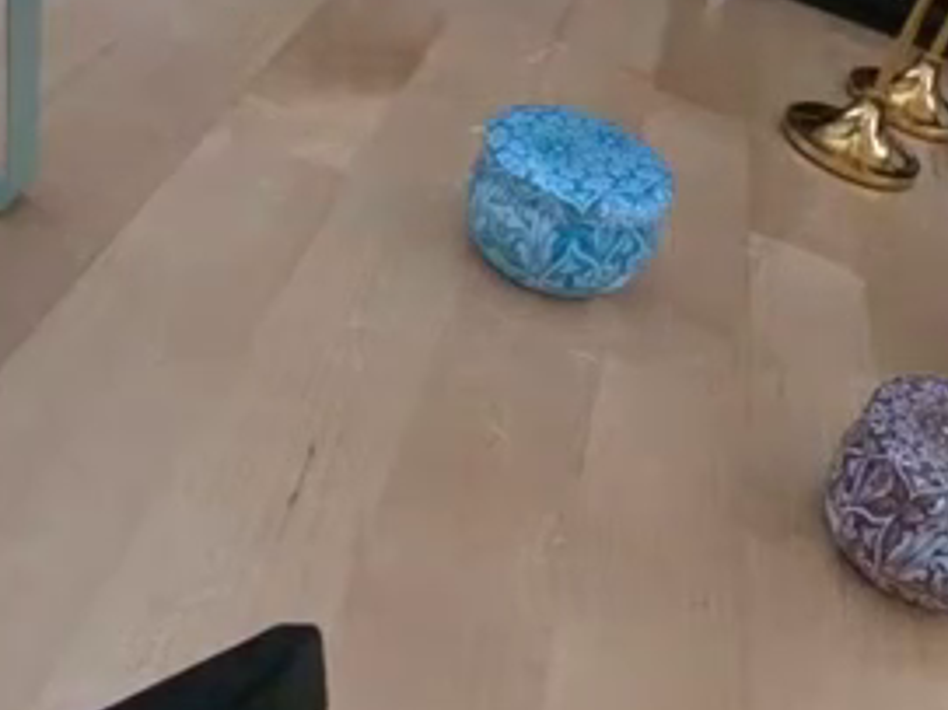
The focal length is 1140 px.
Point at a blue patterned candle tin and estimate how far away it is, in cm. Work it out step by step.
Position in the image: (571, 194)
Edge pixels: (472, 174), (659, 231)
Size in pixels = sqrt((659 - 472)^2 + (231 - 174)^2) = 195 px
Physical size ≈ 6.0 cm
Distance from the camera = focal length * physical size / size in pixels = 1140 * 6.0 / 195 = 35.1 cm
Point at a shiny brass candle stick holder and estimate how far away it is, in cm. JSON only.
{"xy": [841, 138], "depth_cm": 51.8}
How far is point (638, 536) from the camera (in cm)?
29.7
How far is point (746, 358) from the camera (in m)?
0.374
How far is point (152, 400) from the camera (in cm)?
27.6
